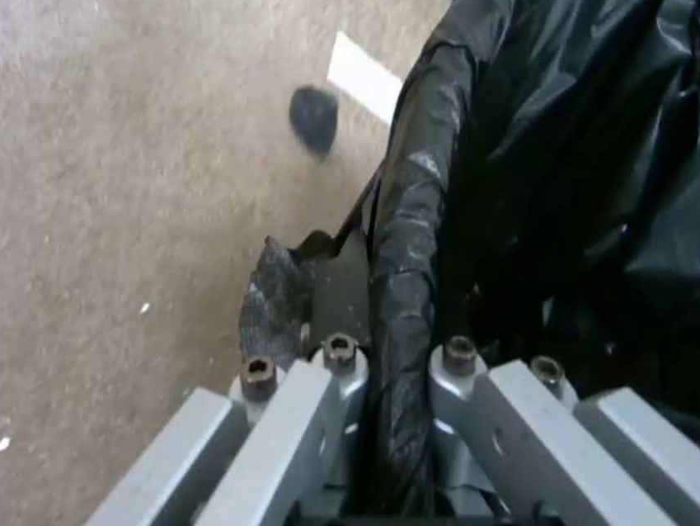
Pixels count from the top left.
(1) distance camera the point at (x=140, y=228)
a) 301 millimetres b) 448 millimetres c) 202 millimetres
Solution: a
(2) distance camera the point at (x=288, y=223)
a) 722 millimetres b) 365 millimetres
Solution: b
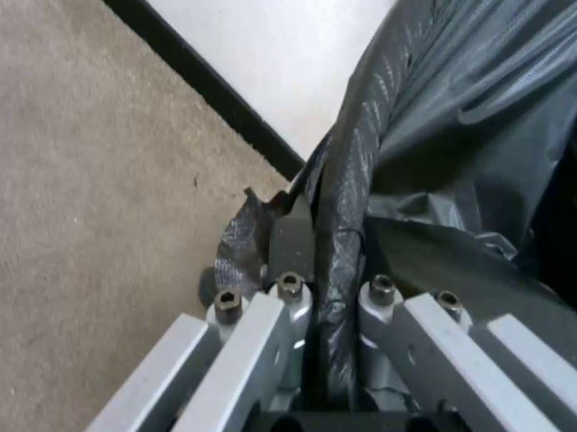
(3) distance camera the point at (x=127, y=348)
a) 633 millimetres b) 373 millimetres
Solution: b
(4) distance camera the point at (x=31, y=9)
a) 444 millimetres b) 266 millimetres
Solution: a
